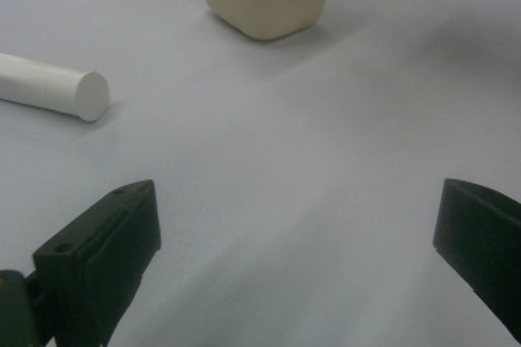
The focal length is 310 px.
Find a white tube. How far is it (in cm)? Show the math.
Location: (3, 75)
Opposite edges: (28, 102), (36, 63)
Size in the image = √((36 - 28)² + (102 - 63)²) = 40 px
Physical size ≈ 2.1 cm
Distance = focal length × physical size / size in the image = 310 × 2.1 / 40 = 16.3 cm
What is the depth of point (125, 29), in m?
0.237
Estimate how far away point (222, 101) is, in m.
0.196
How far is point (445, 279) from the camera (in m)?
0.137
